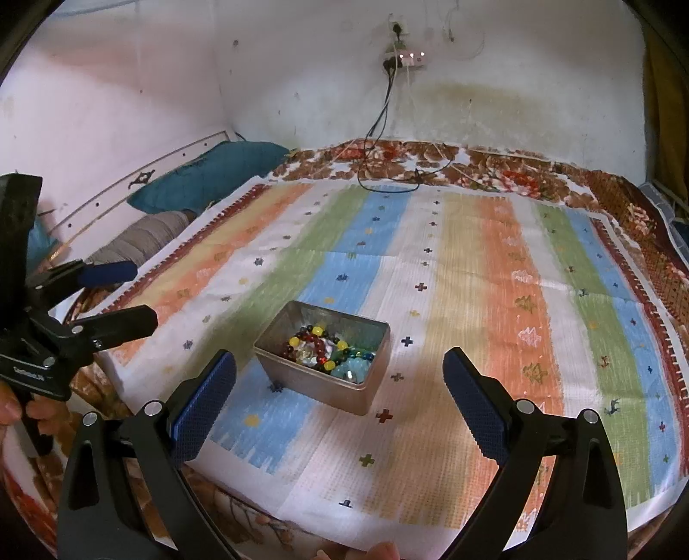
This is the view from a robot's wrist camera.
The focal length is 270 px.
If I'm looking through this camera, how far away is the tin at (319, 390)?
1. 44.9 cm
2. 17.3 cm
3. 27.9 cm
3
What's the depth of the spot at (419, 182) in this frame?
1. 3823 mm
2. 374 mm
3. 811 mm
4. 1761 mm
3
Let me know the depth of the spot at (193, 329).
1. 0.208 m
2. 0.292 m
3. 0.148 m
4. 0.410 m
4
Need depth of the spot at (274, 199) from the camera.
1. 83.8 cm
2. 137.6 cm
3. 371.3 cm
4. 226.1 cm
1
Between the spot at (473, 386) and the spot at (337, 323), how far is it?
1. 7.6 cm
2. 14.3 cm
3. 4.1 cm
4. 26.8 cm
4
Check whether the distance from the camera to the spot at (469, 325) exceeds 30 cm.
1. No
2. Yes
2
